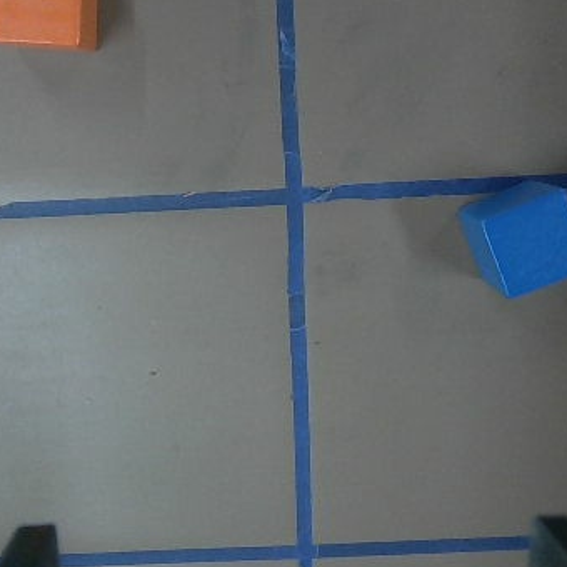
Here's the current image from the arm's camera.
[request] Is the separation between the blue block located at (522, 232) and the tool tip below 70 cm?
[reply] Yes
